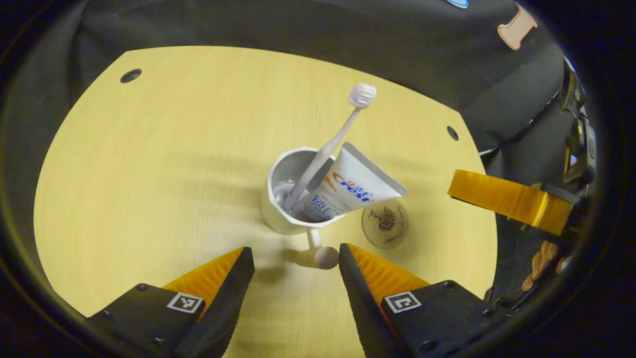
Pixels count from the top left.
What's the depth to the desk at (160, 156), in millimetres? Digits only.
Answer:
227
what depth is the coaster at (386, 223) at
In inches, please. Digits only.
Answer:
12.3
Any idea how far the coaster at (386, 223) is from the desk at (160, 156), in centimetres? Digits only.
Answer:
37.9
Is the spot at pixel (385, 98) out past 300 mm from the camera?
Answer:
Yes.
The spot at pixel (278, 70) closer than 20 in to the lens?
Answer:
Yes.
